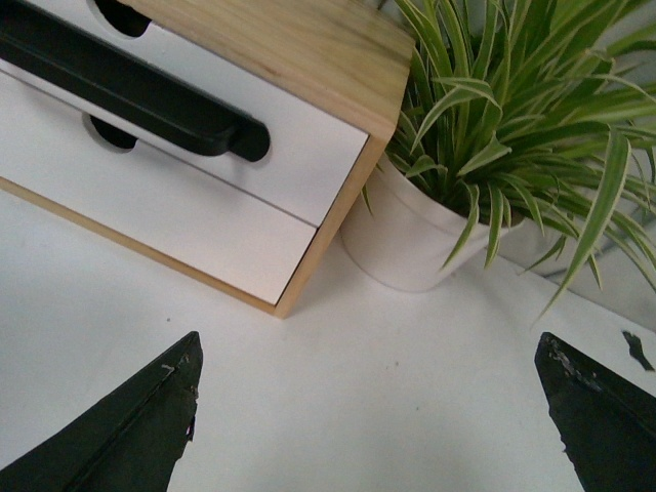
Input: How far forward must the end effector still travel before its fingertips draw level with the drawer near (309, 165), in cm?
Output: 18.1
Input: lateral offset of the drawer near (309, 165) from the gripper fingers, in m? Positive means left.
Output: 0.021
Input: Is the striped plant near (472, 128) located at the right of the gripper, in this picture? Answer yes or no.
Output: Yes.
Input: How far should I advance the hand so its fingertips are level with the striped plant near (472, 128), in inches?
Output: 11.7
